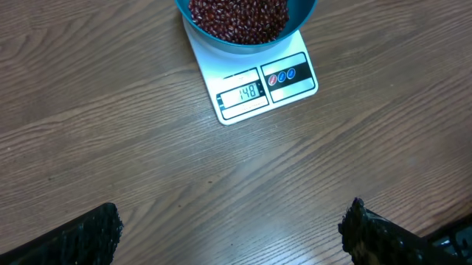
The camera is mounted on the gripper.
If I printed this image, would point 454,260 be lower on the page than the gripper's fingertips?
yes
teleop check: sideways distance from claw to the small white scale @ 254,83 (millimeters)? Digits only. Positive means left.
-25
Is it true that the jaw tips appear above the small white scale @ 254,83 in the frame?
no
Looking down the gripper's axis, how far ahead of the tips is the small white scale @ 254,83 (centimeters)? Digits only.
26.1
